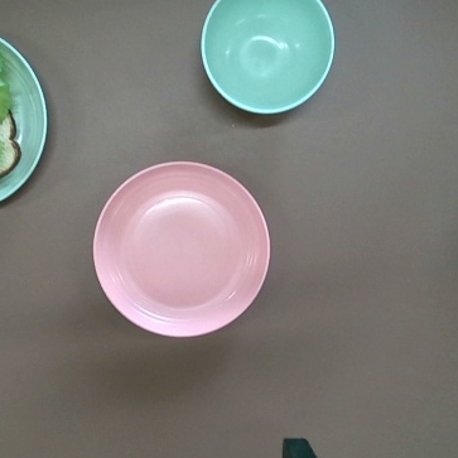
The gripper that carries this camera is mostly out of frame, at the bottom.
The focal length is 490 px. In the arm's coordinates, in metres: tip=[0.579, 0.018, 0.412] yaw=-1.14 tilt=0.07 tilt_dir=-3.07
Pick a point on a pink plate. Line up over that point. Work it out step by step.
Pink plate: at (182, 241)
Spot straight below the gripper: (170, 265)
Offset right in the picture ≈ 0.015 m
Offset up in the picture ≈ 0.027 m
Picture right, in the arm's axes = (cos(yaw), sin(yaw)) = (cos(-1.14), sin(-1.14)) = (0.418, -0.909)
Picture up, in the arm's axes = (-sin(yaw), cos(yaw)) = (0.909, 0.418)
Move = offset right · picture right + offset up · picture up = 0.015 · (0.418, -0.909) + 0.027 · (0.909, 0.418) = (0.031, -0.002) m
Goal = tip + move = (0.579, 0.018) + (0.031, -0.002) = (0.610, 0.016) m
Distance to move = √(0.031² + (-0.002)²) = 0.031 m
Lined up before the move (within 0.02 m)? 0.031 ≥ 0.02, so no
